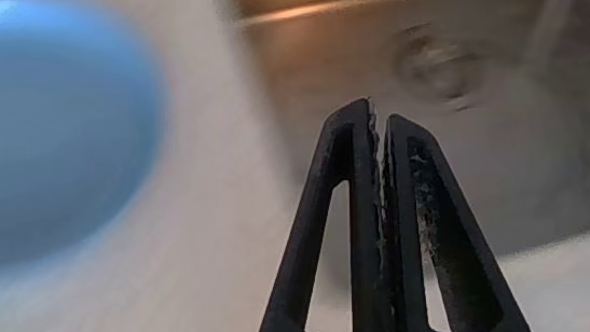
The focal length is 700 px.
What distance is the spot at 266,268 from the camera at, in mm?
405 millimeters
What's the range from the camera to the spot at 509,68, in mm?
754 millimeters
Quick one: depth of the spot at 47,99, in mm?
450 millimeters
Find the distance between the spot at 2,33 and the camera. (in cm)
46.3 centimeters
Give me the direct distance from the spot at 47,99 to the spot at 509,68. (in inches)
19.7 inches
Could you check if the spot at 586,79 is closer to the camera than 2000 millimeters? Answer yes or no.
yes
